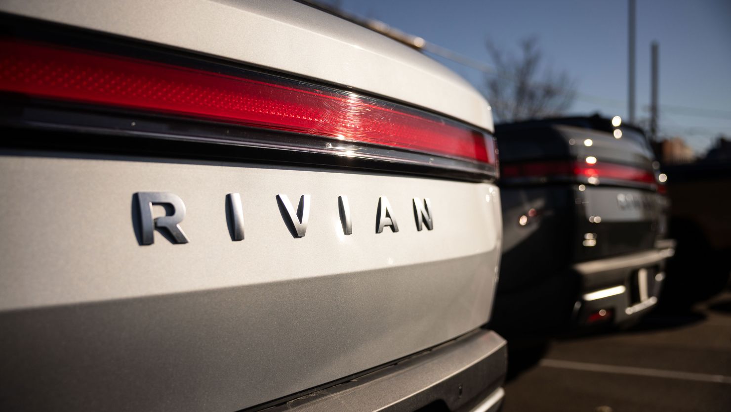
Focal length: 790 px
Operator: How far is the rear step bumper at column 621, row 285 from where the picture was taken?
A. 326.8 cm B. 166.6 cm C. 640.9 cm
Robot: A
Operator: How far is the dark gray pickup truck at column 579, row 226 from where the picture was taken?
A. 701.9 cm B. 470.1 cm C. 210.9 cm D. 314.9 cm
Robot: D
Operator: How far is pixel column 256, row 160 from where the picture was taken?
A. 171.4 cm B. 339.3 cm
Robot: A
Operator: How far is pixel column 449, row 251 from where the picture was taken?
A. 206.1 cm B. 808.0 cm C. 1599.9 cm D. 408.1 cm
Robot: A
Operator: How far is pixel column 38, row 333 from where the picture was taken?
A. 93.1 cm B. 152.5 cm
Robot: B
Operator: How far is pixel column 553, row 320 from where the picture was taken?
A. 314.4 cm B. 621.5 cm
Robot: A
